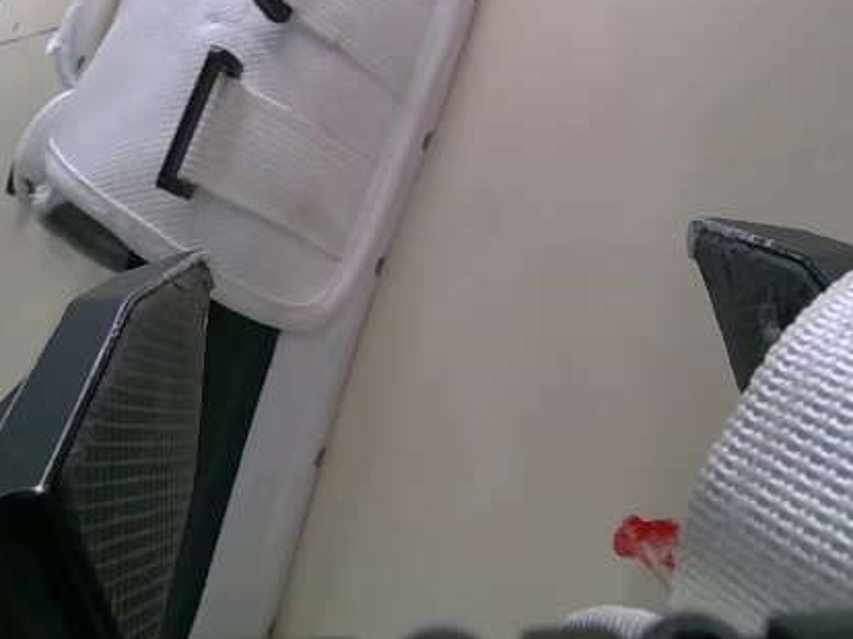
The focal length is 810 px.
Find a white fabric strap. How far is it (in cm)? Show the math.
Pixel: (256, 153)
Edge pixels: (199, 127), (362, 206)
Span in pixels = √((362 - 199)² + (206 - 127)²) = 181 px
Physical span ≈ 4.3 cm
Depth = focal length · physical span / span in pixels = 810 · 4.3 / 181 = 19.2 cm
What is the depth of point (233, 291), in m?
0.18
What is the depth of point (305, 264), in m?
0.18
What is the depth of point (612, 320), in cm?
14.8
